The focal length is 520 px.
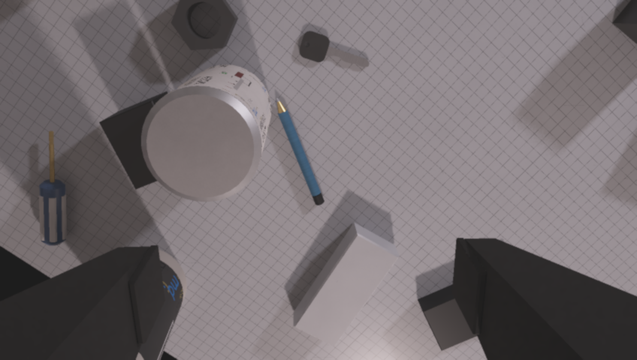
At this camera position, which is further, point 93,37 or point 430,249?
point 430,249

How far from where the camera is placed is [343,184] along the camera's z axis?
0.421 meters

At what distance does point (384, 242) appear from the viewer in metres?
0.427

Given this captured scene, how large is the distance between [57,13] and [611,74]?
41.8cm

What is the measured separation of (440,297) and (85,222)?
0.994ft

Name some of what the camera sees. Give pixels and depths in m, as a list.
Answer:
- screwdriver [52, 205]: 0.396 m
- pen [300, 154]: 0.403 m
- nut [197, 39]: 0.361 m
- block [129, 139]: 0.358 m
- can [208, 133]: 0.279 m
- key [324, 49]: 0.383 m

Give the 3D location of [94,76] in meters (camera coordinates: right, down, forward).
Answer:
(-0.167, -0.078, 0.386)

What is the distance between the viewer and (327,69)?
391mm

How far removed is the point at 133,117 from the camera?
0.353 metres

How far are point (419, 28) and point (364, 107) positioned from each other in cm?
7.1

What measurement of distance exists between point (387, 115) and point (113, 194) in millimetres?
228

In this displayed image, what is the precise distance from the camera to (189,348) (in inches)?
18.25

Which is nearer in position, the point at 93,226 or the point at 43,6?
the point at 43,6

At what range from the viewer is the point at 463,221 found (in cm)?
43.5

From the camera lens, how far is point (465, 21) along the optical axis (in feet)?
1.262

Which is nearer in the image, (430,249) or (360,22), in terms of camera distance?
(360,22)

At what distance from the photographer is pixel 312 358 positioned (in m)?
0.472

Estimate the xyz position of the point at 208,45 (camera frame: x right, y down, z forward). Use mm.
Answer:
(-77, -95, 363)
